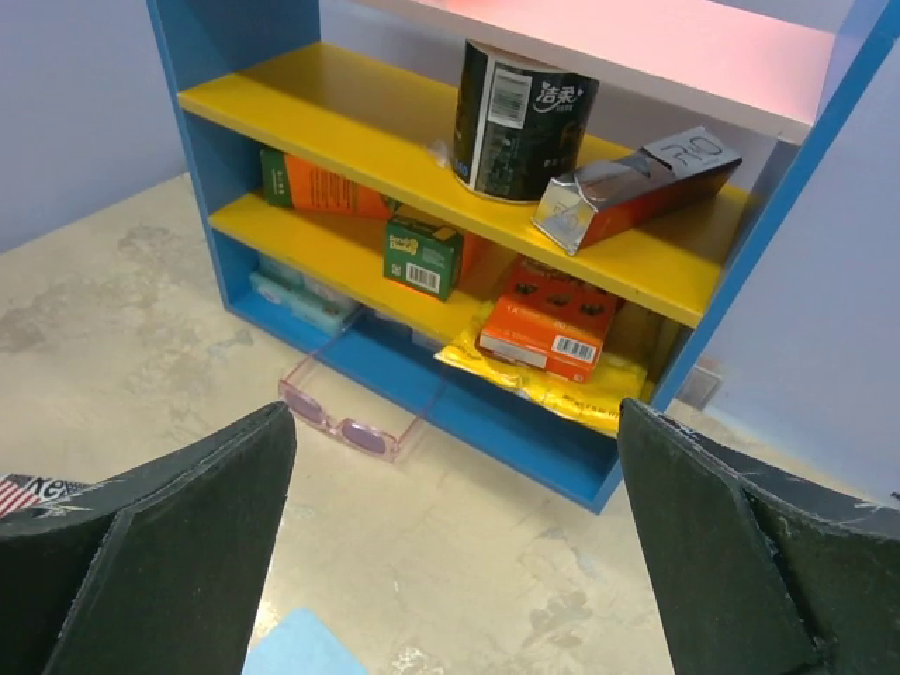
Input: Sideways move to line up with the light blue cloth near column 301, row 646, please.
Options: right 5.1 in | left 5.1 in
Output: left 5.1 in
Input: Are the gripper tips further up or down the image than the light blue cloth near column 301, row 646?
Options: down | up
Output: up
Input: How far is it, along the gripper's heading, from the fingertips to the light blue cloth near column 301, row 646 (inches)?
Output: 0.6 in
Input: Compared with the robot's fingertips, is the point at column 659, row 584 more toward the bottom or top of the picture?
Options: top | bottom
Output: bottom
